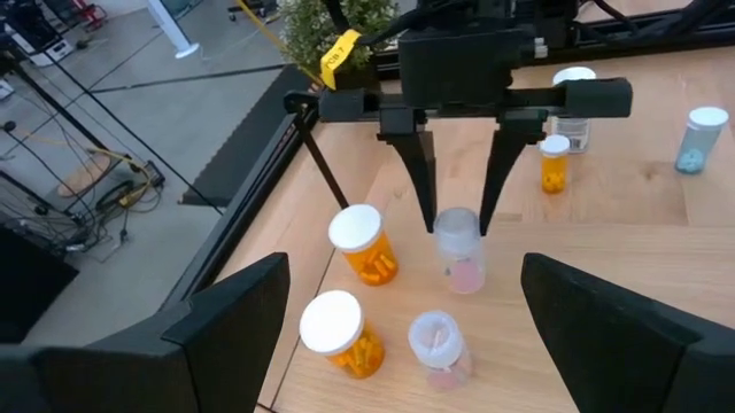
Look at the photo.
Measured against the claw, the white bottle at (567, 126) lies right.
Looking through the wrist camera, the vertical separation between the gripper's forward line and the white bottle at (567, 126) is 0.5 centimetres up.
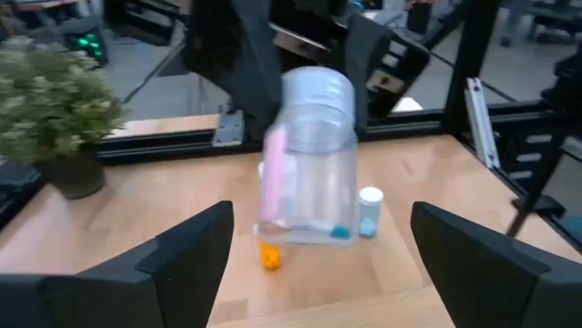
Looking through the wrist camera, the vertical separation between the gripper's forward line and the bottle at (310, 199) is 1.4 centimetres up.
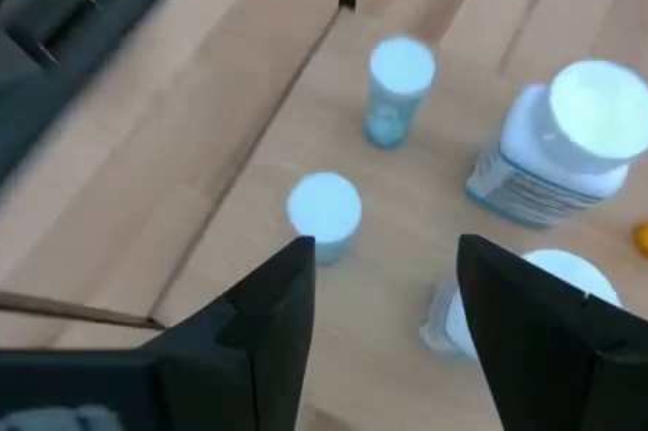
Looking through the wrist camera, the vertical separation between the gripper's forward line and the white bottle at (580, 126) is 1.5 centimetres up.
